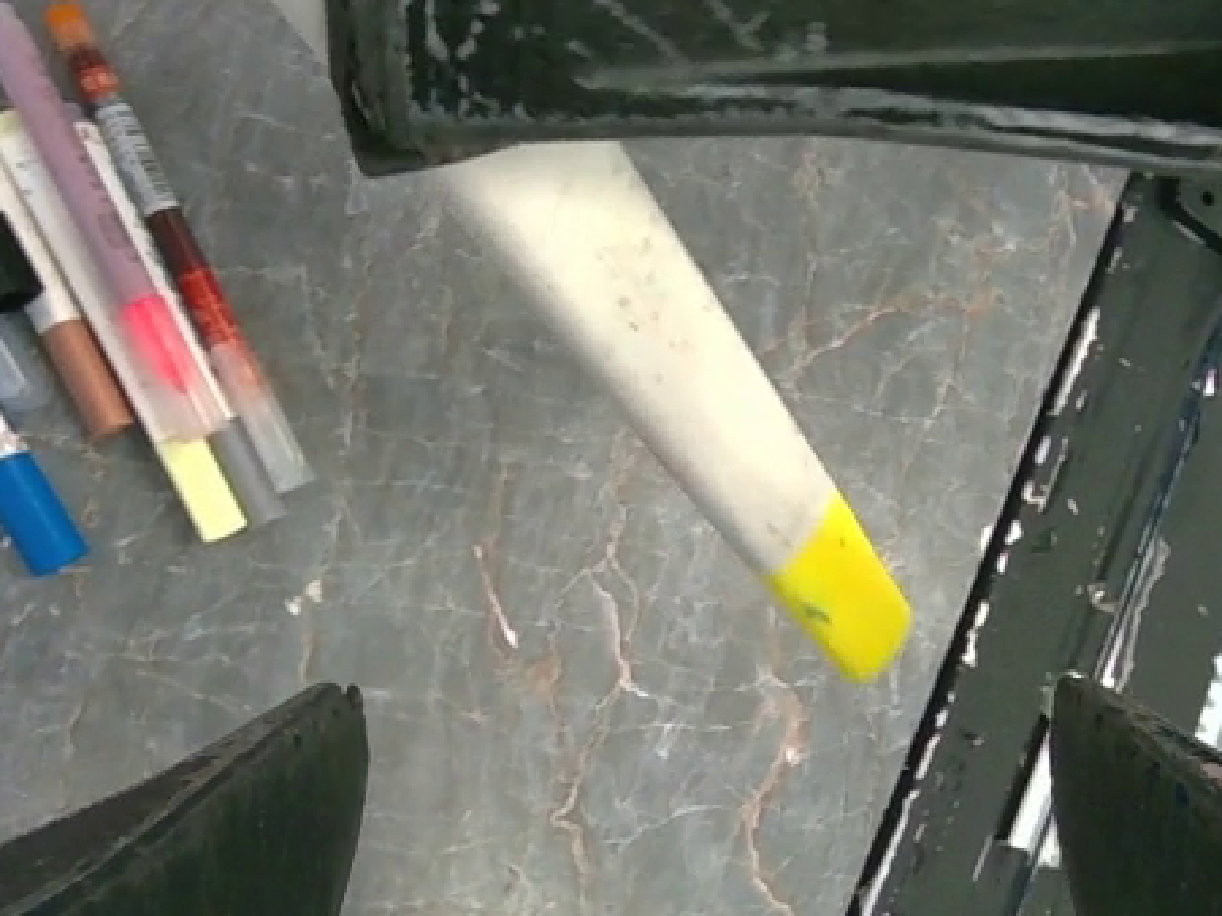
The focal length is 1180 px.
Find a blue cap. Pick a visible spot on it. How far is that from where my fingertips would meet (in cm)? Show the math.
Where the fingertips would meet: pixel (701, 703), depth ≈ 14.9 cm
Blue cap: pixel (17, 486), depth ≈ 30.1 cm
Forward = object depth − fingertip depth = 30.1 − 14.9 = 15.2 cm
Right of the fingertips ≈ -17.9 cm
Down from the fingertips ≈ -3.7 cm
Total distance = √(forward² + right² + down²) = √(15.2² + (-17.9)² + (-3.7)²) = 23.8 cm
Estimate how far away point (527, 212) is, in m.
0.081
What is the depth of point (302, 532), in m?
0.341
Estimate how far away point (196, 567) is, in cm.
33.0
